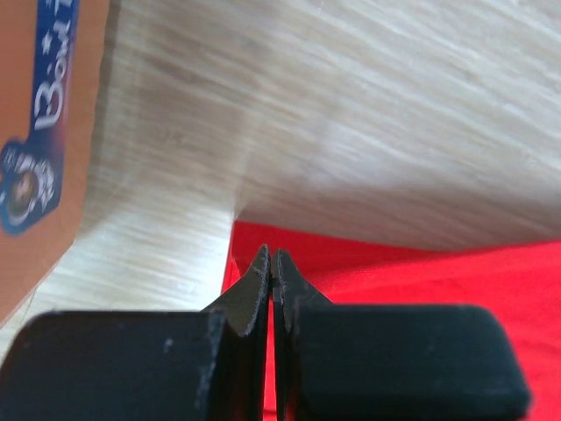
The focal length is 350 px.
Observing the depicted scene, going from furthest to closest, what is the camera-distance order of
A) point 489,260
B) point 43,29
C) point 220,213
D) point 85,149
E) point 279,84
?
point 489,260, point 220,213, point 279,84, point 85,149, point 43,29

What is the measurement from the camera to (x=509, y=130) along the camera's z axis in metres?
0.217

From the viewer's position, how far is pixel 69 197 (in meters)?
0.151

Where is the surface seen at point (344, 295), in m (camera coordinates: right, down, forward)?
(0.043, 0.056, 0.234)

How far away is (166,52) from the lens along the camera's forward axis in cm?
18.2

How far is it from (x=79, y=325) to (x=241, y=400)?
3.2cm

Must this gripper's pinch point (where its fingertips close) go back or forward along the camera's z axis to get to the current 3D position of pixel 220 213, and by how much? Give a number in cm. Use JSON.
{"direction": "forward", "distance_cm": 6.4}

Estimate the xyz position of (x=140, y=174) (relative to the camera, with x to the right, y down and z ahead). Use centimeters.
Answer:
(-8.2, -2.2, 20.1)

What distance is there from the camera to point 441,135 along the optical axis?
213 millimetres

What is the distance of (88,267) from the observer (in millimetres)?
215

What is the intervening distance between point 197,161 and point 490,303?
0.232 meters

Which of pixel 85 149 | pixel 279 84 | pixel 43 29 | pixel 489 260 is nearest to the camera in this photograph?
pixel 43 29

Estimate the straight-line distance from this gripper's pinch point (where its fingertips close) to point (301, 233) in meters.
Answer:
0.076

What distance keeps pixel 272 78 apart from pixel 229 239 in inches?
3.93

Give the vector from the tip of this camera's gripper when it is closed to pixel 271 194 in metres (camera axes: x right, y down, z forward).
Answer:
(-0.003, -0.029, 0.064)

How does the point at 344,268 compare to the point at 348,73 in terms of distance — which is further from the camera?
the point at 344,268

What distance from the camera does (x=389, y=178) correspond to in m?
0.219

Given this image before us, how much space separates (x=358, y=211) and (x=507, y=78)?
120 millimetres

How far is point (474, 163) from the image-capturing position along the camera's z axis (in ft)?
0.728

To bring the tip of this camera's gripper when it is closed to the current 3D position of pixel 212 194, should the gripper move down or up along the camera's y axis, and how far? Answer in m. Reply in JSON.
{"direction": "up", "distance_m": 0.029}

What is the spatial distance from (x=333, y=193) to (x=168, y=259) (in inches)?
4.45

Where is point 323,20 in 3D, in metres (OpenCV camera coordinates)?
(0.023, -0.104, 0.185)

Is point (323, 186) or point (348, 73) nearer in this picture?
point (348, 73)

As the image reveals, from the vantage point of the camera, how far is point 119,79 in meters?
0.183

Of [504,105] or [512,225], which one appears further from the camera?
[512,225]

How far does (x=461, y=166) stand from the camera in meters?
0.222

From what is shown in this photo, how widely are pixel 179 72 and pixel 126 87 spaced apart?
3.0 cm
